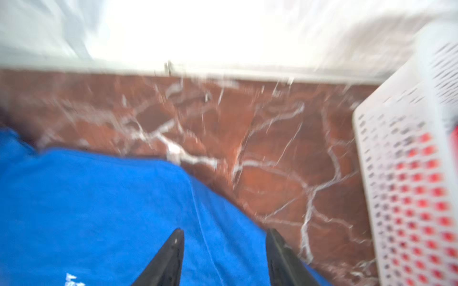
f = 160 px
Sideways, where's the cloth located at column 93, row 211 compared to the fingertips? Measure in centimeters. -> 14.5 to the left
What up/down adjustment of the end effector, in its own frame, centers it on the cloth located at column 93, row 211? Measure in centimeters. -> 5.7 down
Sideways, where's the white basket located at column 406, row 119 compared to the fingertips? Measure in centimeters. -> 17.2 to the right
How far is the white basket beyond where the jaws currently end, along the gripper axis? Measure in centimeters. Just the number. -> 8.0
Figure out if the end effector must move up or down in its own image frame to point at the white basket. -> up
